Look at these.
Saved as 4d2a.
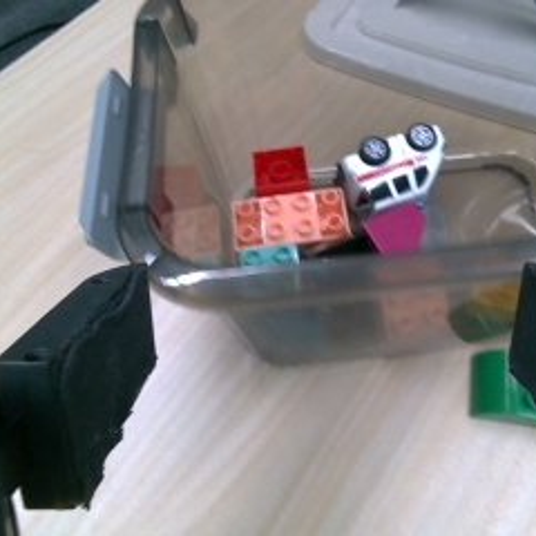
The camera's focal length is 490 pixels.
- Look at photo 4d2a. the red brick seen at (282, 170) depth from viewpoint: 11.4 in
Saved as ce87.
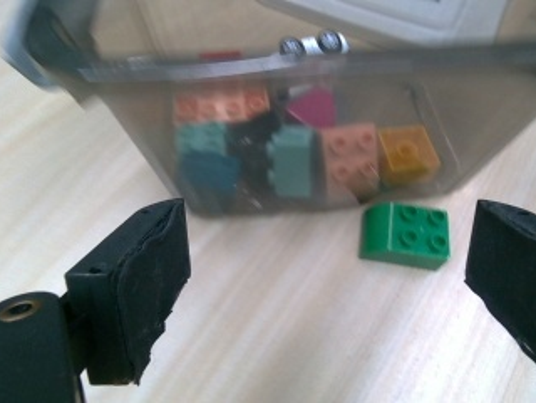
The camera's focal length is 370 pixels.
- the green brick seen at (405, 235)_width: 1.4 in
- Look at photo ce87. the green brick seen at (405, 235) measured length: 2.0 in
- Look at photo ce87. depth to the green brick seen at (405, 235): 8.2 in
